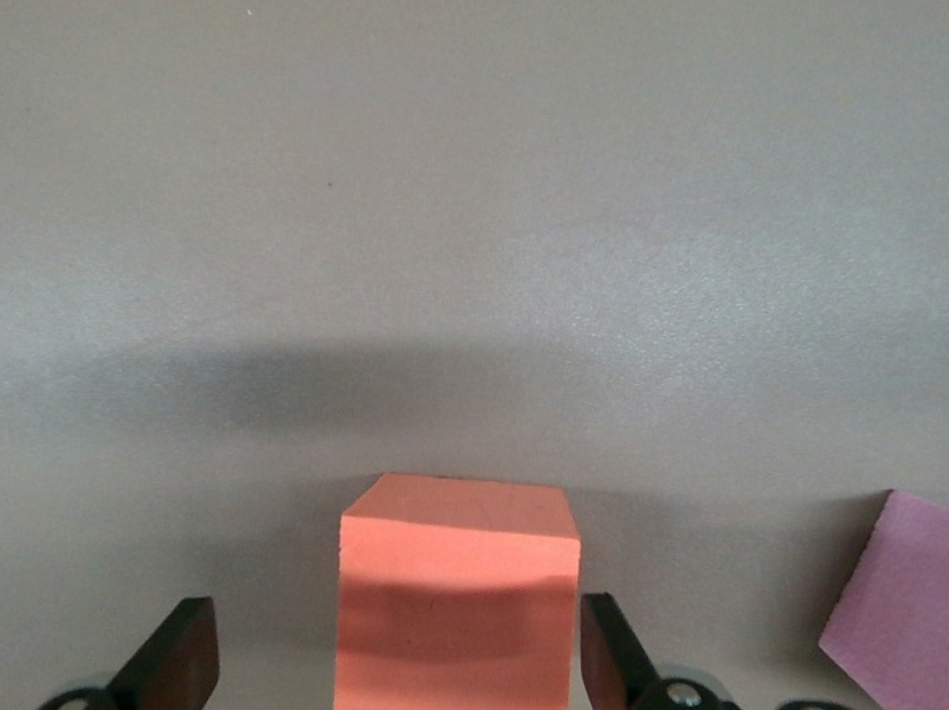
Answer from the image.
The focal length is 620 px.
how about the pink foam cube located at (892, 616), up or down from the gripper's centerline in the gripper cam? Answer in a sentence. That's a move down.
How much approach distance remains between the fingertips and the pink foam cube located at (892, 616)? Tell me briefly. 0.015 m ahead.
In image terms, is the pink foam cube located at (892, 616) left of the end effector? No.
